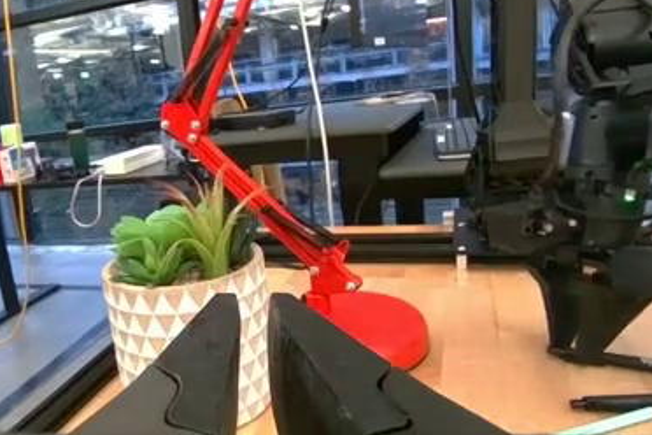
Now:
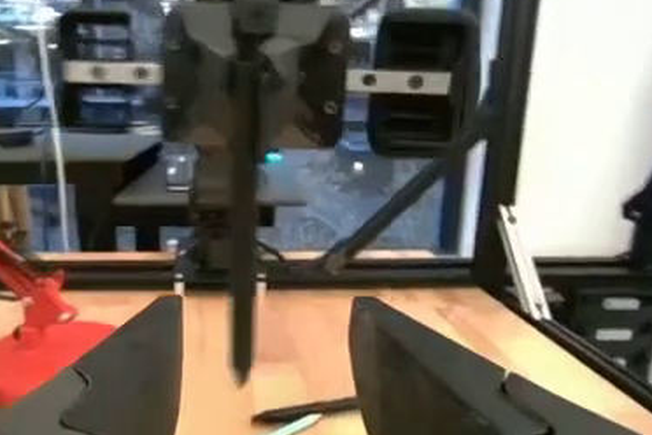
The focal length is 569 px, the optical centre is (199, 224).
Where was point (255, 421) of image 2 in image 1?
[574, 407]
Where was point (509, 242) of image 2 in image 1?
out of view
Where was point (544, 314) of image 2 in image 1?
out of view
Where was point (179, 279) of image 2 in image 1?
[462, 252]
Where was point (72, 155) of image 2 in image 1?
[337, 129]
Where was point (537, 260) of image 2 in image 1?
out of view
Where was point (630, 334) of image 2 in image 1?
out of view
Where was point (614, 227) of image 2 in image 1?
out of view
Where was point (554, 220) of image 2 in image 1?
out of view
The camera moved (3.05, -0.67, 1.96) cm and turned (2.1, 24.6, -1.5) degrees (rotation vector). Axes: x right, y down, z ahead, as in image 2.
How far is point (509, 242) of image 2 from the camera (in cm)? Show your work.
Same point in image 1: out of view, so can't triangulate
Estimated depth ~ 73.3 cm
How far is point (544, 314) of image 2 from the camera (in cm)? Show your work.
Same point in image 1: out of view, so can't triangulate
Estimated depth ~ 67.6 cm
